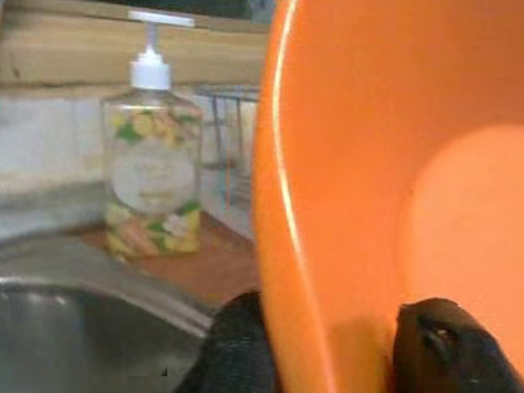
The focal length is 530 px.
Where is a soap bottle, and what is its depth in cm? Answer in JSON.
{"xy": [152, 126], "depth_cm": 39.2}
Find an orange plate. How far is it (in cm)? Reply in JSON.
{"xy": [483, 130], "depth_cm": 13.6}
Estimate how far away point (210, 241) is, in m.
0.47
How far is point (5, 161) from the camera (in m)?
0.44
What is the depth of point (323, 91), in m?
0.09
